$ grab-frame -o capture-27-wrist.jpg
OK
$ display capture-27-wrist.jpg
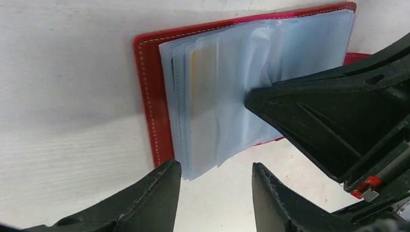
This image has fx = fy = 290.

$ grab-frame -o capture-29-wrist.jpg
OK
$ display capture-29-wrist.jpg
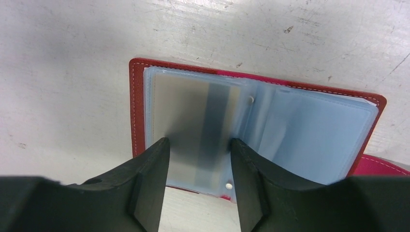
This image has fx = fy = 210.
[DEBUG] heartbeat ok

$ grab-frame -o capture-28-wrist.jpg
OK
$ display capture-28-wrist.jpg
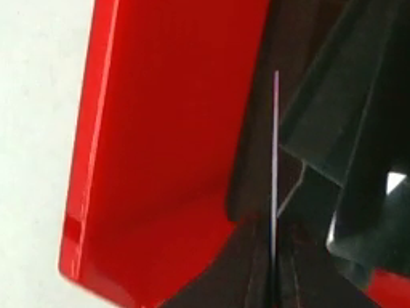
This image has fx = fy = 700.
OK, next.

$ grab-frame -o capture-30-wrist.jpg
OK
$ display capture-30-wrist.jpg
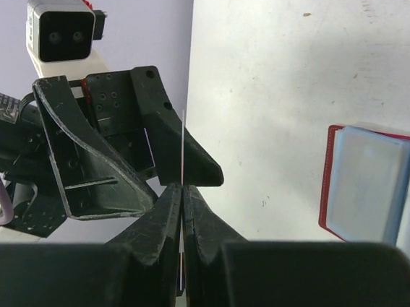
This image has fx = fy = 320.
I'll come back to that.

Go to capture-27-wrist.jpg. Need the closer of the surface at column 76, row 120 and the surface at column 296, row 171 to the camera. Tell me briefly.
The surface at column 76, row 120.

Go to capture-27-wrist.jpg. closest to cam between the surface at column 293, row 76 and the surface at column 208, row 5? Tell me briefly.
The surface at column 208, row 5 is closer.

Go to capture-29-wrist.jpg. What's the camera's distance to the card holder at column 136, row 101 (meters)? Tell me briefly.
The camera is 0.153 m from the card holder at column 136, row 101.

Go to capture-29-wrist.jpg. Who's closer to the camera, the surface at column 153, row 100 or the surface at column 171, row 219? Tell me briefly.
Should be the surface at column 153, row 100.

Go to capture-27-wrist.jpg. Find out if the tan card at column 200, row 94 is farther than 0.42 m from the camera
no

